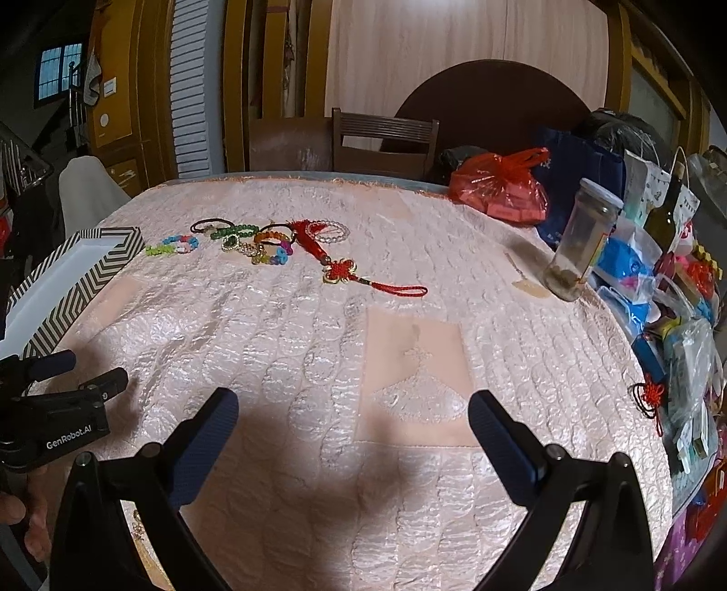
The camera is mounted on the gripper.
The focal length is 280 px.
What is the Euclidean distance between the pink tablecloth at pixel (317, 319) and the red tassel charm at pixel (338, 268) (metres)? A rough figure will do. Reply in plain English.
The segment joining the pink tablecloth at pixel (317, 319) and the red tassel charm at pixel (338, 268) has a length of 0.09 metres.
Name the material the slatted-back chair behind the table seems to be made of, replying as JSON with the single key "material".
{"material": "wood"}
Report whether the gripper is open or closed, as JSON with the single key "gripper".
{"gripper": "open"}
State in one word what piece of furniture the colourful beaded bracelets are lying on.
Table
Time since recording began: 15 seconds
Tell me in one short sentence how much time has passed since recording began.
15 seconds have passed since recording began.
Does the pink tablecloth at pixel (317, 319) appear deeper in the image than the red tassel charm at pixel (338, 268)? Reply YES or NO.
NO
